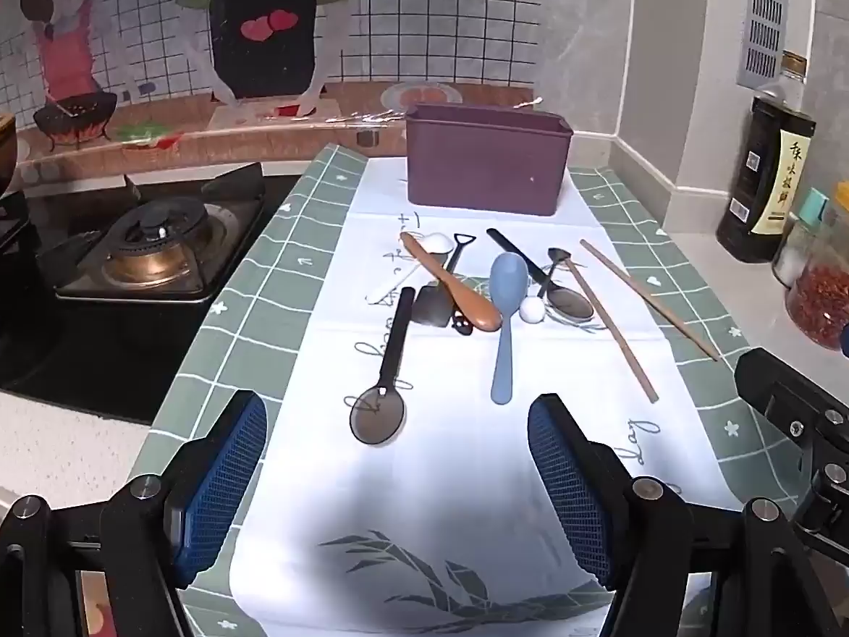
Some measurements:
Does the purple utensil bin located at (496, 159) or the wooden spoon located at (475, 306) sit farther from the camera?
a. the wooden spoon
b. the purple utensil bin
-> b
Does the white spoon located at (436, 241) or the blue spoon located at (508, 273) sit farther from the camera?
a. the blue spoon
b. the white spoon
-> b
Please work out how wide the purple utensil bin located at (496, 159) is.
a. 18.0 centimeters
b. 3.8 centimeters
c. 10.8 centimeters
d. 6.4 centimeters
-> a
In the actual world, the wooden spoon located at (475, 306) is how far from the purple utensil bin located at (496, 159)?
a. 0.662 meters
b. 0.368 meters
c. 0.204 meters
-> c
